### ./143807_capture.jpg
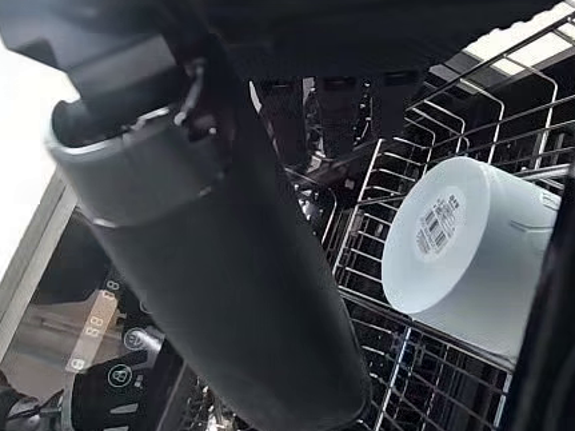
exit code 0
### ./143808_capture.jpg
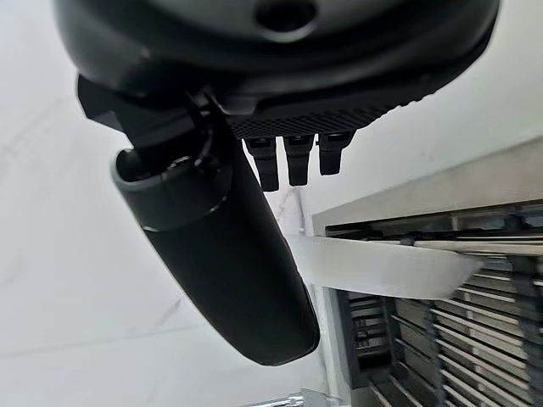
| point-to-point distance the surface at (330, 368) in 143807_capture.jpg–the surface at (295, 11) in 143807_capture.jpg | 6.8 cm |
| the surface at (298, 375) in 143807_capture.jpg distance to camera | 8.3 cm |
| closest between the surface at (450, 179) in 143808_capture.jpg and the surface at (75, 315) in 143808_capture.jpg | The surface at (450, 179) in 143808_capture.jpg |
